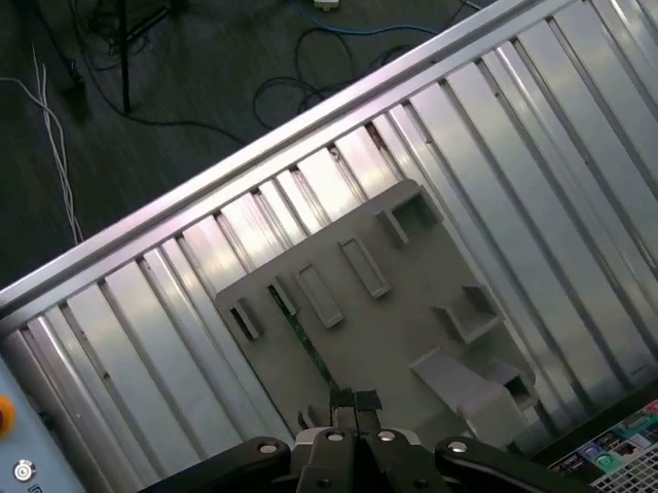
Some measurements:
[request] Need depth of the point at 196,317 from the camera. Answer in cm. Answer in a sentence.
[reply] The camera is separated from the point at 196,317 by 36.1 centimeters.
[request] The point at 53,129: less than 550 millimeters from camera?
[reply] No
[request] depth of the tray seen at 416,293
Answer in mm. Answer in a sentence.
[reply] The z-distance from the camera to the tray seen at 416,293 is 357 millimeters.
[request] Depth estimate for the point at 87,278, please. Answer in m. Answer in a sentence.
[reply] In camera coordinates, the point at 87,278 has a depth of 0.359 meters.
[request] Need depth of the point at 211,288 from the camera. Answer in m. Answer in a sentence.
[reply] The camera sees the point at 211,288 at a depth of 0.366 meters.
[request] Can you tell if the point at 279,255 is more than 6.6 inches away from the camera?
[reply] Yes
